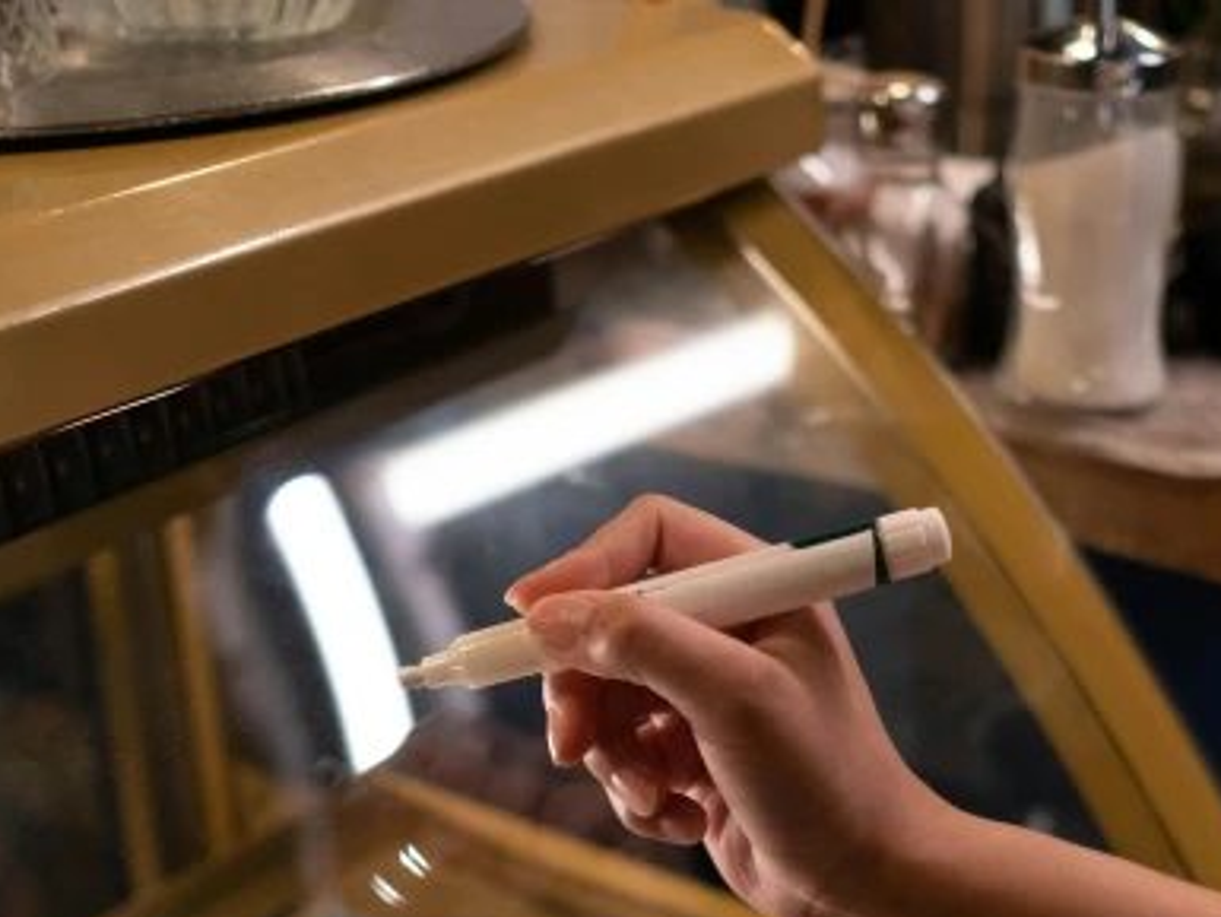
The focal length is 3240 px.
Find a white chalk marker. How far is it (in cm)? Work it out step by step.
Position in the image: (718, 591)
Opposite edges: (401, 680), (946, 534)
Span in the image = √((946 - 401)² + (680 - 534)²) = 564 px
True span ≈ 13.1 cm
Depth = focal length · true span / span in the image = 3240 · 13.1 / 564 = 75.3 cm
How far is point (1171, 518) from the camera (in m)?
1.18
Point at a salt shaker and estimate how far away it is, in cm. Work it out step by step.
Position in the image: (902, 191)
Opposite edges: (902, 74), (905, 325)
Span in the image = √((905 - 902)² + (325 - 74)²) = 251 px
True span ≈ 9.4 cm
Depth = focal length · true span / span in the image = 3240 · 9.4 / 251 = 121.3 cm
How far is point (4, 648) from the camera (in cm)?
73.9
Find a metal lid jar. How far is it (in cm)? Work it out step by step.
Position in the image: (1092, 217)
Opposite edges: (1083, 407), (1105, 7)
Span in the image = √((1105 - 1083)² + (407 - 7)²) = 401 px
True span ≈ 14.6 cm
Depth = focal length · true span / span in the image = 3240 · 14.6 / 401 = 118.0 cm
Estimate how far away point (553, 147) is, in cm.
78.1
